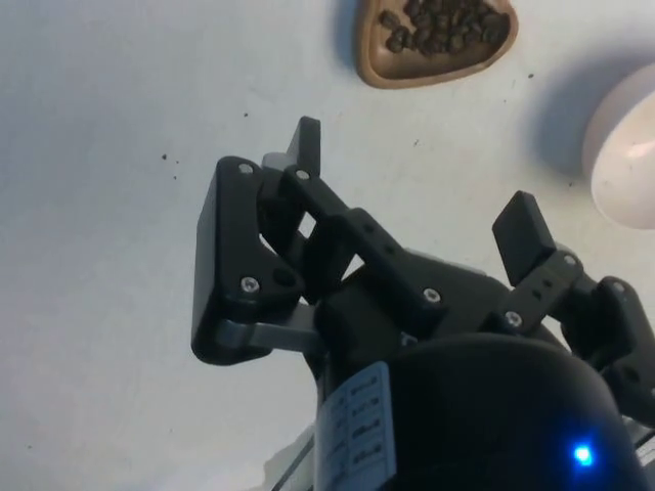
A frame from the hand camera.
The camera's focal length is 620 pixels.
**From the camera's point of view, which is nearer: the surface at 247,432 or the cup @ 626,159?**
The cup @ 626,159.

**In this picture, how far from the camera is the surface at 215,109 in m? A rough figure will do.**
Roughly 0.39 m.

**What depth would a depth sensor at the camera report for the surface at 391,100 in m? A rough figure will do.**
Roughly 0.40 m.

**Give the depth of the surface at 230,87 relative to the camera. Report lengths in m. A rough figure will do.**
Roughly 0.38 m.

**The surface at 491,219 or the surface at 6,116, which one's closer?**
The surface at 6,116.

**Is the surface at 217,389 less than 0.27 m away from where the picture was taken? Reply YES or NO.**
NO.

